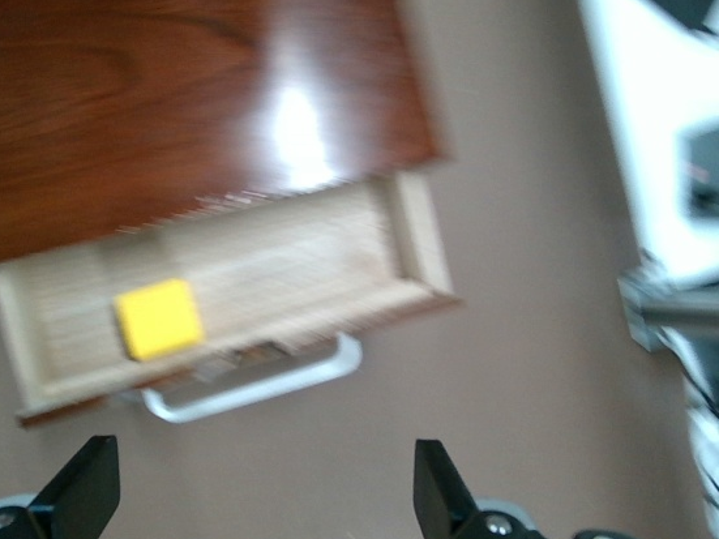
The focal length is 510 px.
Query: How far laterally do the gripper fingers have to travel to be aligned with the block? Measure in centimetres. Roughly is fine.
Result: left: 10 cm
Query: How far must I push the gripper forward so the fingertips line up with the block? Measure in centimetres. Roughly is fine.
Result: 23 cm
